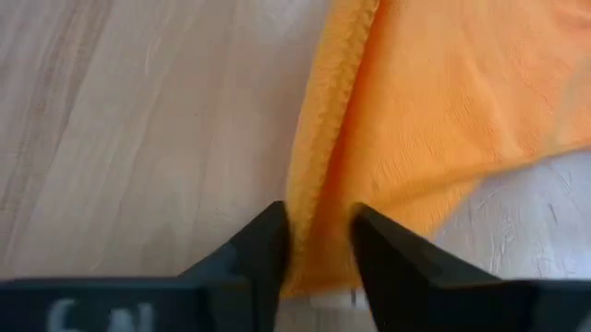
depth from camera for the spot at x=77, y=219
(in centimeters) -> 9.4 centimeters
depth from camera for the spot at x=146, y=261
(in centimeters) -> 9.7 centimeters
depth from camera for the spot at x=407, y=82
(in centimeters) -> 14.7 centimeters
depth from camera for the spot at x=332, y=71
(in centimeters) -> 10.7 centimeters
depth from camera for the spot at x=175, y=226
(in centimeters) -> 10.3 centimeters
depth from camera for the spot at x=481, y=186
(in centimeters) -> 15.2 centimeters
